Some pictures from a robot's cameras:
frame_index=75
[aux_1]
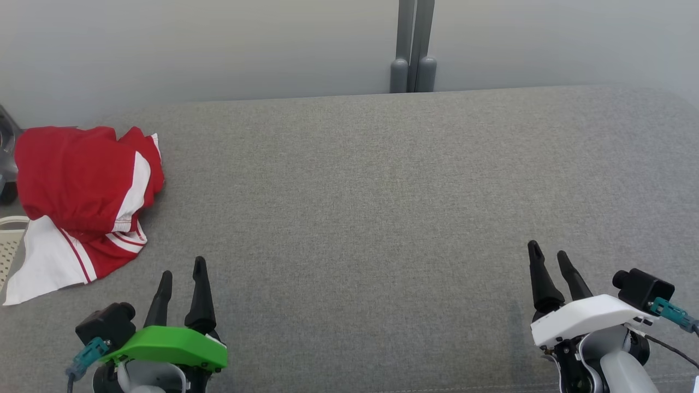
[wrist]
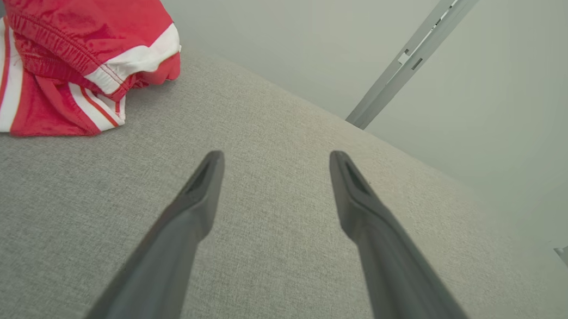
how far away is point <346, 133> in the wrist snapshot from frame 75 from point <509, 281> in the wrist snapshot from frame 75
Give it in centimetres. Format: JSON {"result_cm": 30.3}
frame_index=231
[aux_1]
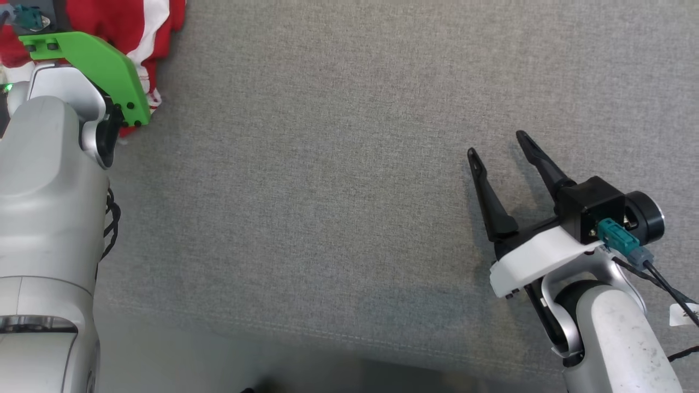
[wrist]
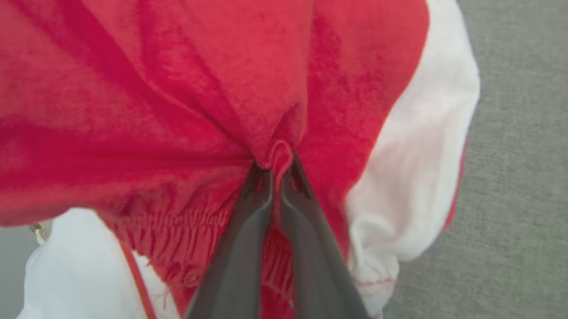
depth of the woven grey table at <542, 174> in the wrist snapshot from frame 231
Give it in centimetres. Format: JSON {"result_cm": 11.6}
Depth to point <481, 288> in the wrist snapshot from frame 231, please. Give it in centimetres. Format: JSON {"result_cm": 11.0}
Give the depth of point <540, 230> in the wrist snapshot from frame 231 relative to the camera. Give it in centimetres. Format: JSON {"result_cm": 11.2}
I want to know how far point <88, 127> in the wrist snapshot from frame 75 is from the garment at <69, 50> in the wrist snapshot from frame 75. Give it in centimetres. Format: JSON {"result_cm": 6.2}
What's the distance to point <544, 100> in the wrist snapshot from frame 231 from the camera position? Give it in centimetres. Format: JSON {"result_cm": 12.2}
